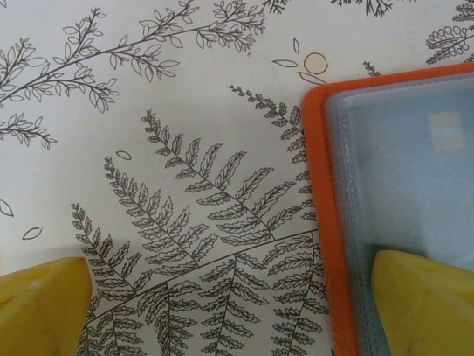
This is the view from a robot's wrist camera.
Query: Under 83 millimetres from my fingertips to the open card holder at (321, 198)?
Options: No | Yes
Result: Yes
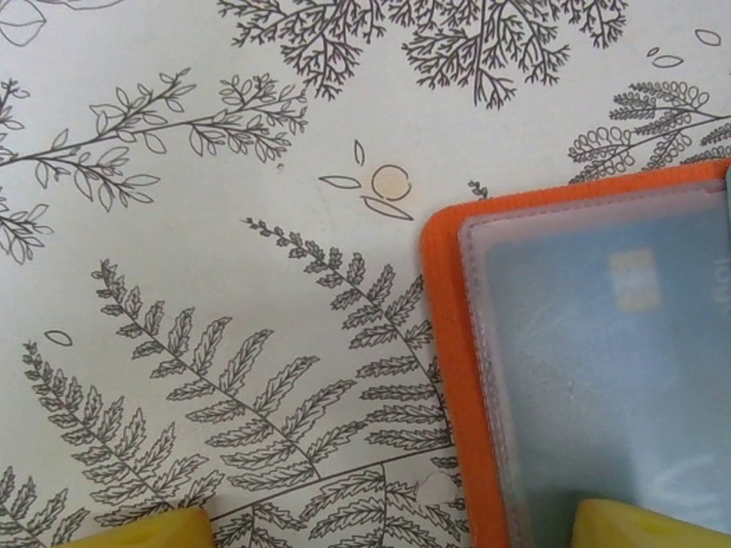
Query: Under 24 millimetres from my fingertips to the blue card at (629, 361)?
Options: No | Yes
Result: No
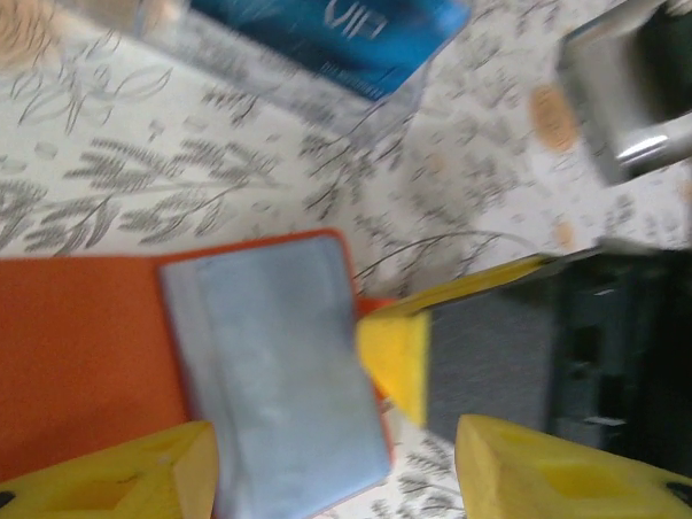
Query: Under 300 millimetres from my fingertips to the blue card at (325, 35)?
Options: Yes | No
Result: Yes
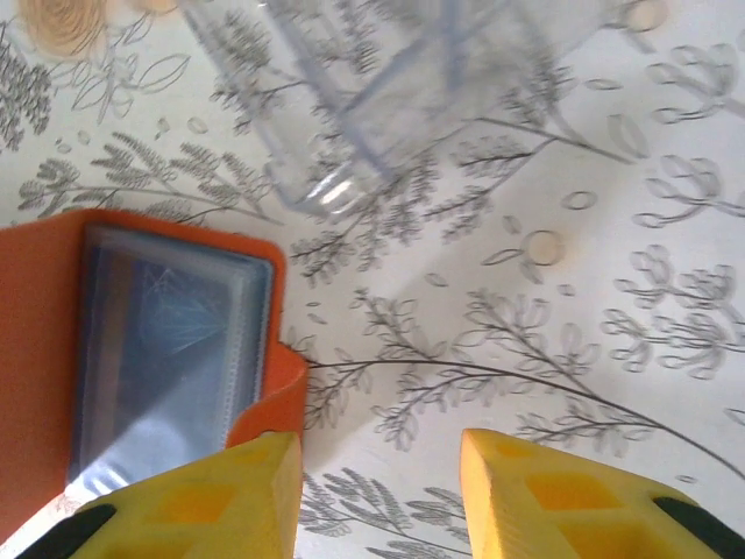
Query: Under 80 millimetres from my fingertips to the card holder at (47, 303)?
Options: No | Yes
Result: No
